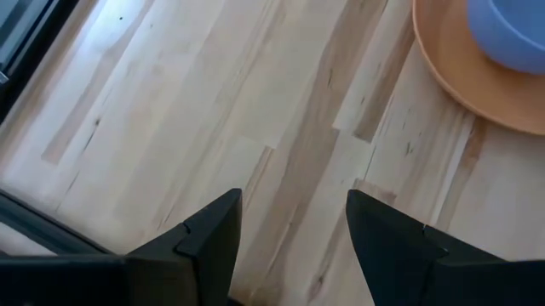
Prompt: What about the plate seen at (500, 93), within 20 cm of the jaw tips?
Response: no

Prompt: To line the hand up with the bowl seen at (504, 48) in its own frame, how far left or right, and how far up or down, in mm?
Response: right by 194 mm; up by 63 mm

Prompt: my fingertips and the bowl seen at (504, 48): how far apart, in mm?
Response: roughly 263 mm

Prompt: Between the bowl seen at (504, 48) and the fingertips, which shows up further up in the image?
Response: the bowl seen at (504, 48)

